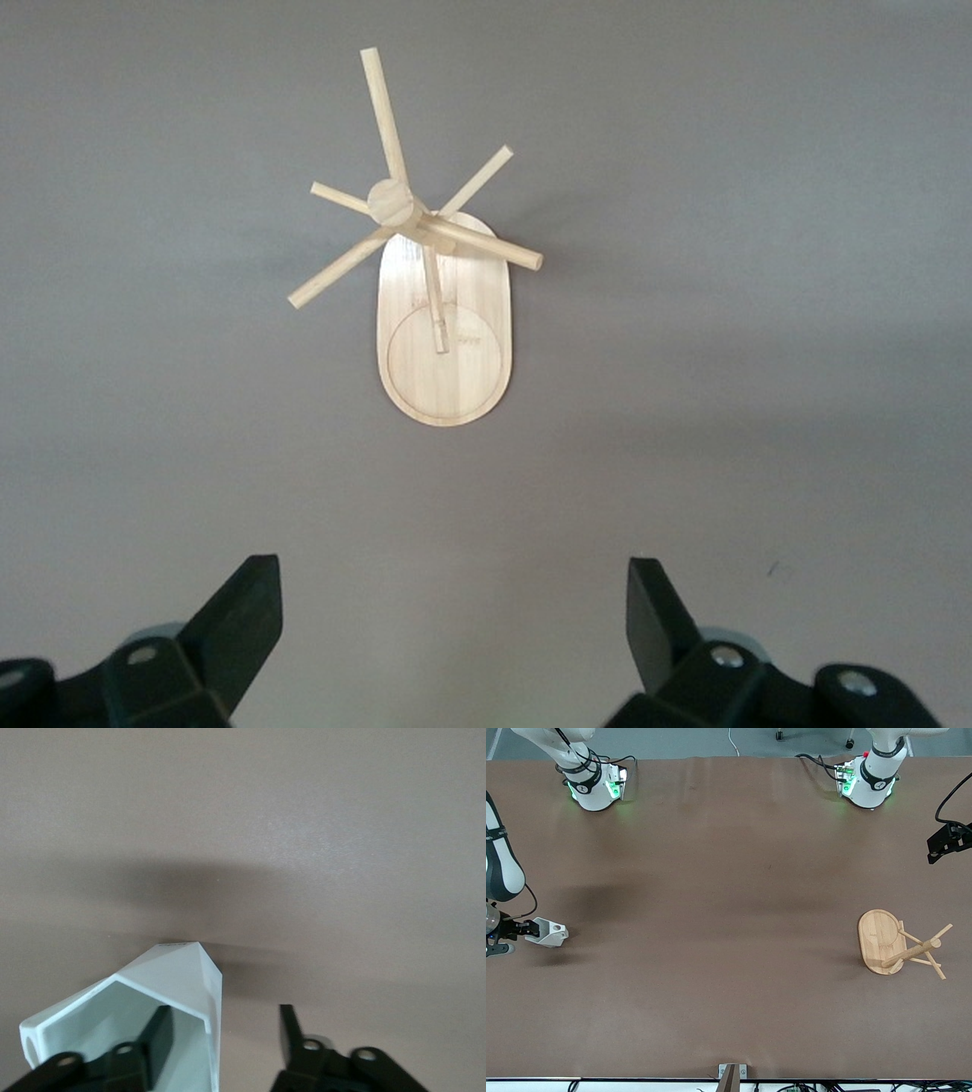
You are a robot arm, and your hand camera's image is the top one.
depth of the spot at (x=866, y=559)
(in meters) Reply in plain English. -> Seen from the camera, the spot at (x=866, y=559) lies at a depth of 0.64 m.
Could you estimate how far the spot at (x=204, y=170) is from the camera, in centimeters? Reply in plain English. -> The distance between the lens and the spot at (x=204, y=170) is 59 cm.
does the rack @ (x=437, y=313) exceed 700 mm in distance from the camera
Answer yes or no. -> no
